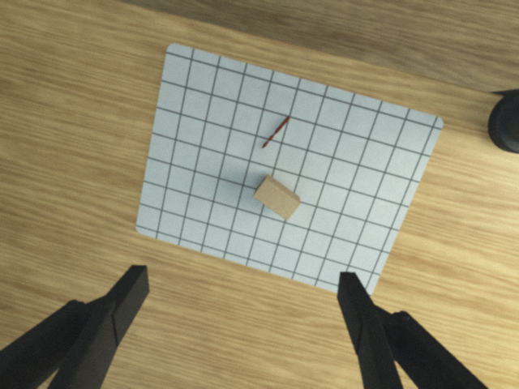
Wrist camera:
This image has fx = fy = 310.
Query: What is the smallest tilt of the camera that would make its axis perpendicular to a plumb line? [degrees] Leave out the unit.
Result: 75
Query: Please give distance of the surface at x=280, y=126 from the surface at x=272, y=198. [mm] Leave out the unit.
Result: 109
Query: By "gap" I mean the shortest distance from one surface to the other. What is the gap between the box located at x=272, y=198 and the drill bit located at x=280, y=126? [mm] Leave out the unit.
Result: 40
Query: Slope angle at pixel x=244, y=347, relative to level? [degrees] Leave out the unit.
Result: 0
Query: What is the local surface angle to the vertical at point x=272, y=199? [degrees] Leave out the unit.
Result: 90
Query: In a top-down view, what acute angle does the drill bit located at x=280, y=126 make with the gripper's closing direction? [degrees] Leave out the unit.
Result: 51
